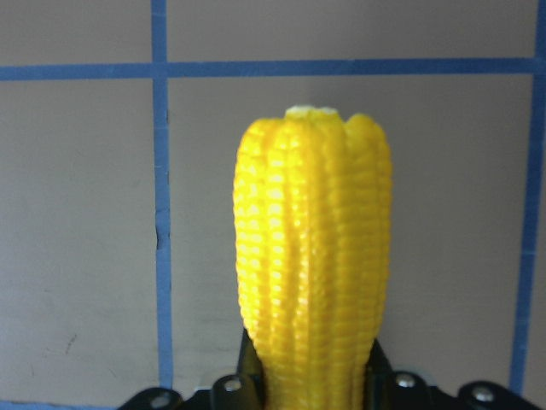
What's the distance to the point at x=120, y=387 from the camera position? Answer: 0.271 meters
Camera distance of the point at x=351, y=214? Answer: 0.110 meters
What's the camera's distance to the point at x=136, y=209? Answer: 0.256 meters
I'd like the distance from the camera to the point at x=274, y=295. Answer: 0.114 meters
Say whether the point at x=338, y=328 sits closer to the lens than the point at x=329, y=21 does. Answer: yes
